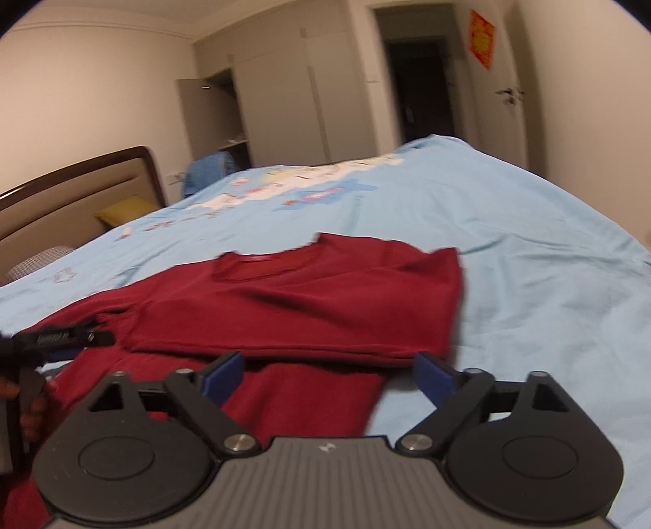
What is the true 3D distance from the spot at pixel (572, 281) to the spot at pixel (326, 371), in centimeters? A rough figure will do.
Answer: 25 cm.
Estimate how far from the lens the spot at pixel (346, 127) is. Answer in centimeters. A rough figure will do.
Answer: 257 cm.
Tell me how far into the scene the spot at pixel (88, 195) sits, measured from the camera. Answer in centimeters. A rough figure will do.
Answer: 147 cm.
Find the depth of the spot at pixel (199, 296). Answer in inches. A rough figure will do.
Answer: 14 in.
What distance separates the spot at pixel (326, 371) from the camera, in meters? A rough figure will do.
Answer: 0.21 m.
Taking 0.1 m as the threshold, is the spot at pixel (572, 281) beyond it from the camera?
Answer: Yes.
